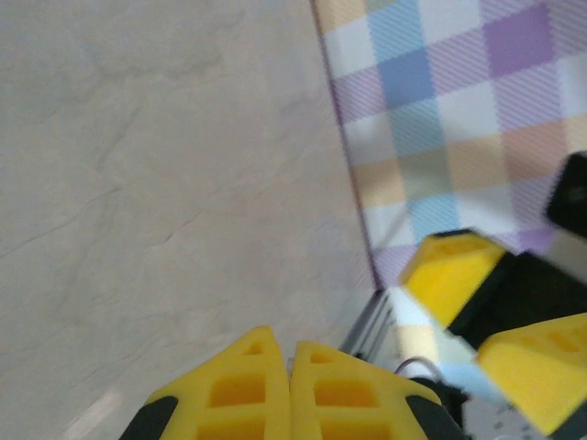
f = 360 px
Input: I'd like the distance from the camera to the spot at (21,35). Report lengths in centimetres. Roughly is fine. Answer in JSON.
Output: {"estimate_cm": 21}
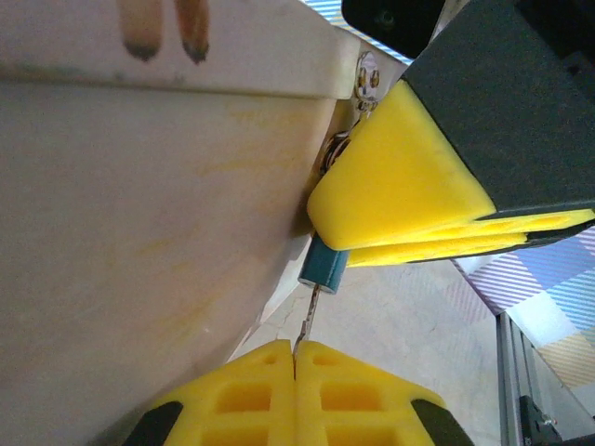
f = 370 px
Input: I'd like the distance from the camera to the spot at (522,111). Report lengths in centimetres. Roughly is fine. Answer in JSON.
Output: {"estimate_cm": 7}
